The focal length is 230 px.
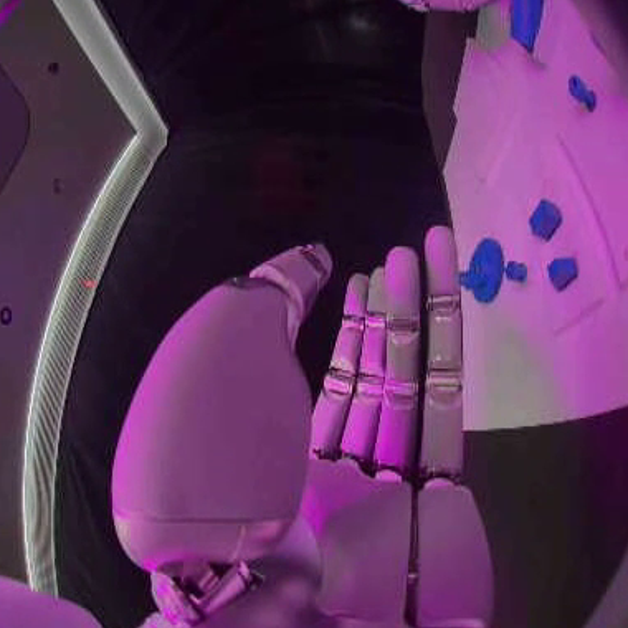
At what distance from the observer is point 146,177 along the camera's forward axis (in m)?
1.20

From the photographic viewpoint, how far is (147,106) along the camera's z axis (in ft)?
3.63

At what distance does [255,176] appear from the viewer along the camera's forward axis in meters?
0.87

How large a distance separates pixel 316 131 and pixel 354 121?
162mm

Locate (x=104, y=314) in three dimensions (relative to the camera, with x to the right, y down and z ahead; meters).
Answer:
(-1.249, -0.012, 0.985)

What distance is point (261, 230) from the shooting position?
0.79 metres

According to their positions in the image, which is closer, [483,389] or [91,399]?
[483,389]

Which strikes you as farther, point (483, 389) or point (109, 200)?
point (109, 200)

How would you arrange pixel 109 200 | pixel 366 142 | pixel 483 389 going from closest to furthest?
pixel 483 389
pixel 366 142
pixel 109 200

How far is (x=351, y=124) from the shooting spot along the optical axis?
80.2 cm

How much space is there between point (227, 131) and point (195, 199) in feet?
1.22

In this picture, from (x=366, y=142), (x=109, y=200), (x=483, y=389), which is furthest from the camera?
(x=109, y=200)

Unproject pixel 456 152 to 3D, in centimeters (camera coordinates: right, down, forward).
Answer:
(21.8, -19.3, 27.0)

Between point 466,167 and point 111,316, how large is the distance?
1.55 meters

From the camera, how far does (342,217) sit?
2.347ft

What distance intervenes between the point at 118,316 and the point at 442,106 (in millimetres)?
1478

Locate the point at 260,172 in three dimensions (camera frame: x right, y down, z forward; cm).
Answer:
(-21.7, -47.9, 86.4)

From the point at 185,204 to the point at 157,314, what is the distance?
0.46m

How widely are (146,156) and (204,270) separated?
1.15m

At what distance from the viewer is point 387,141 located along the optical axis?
74.5 cm

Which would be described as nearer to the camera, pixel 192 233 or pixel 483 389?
pixel 483 389

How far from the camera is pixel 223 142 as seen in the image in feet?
3.26

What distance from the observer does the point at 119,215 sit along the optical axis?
113.1cm
